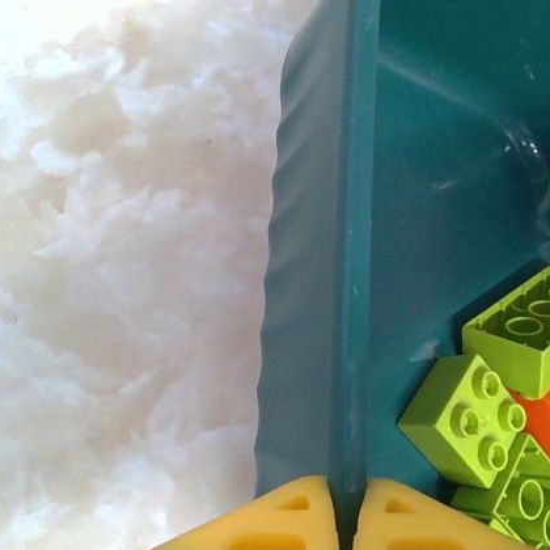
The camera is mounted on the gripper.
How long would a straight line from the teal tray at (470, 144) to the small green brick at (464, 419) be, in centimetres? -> 11.6 centimetres
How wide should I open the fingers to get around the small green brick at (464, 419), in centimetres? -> 3.5 centimetres
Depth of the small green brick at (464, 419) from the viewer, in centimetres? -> 16.4 centimetres
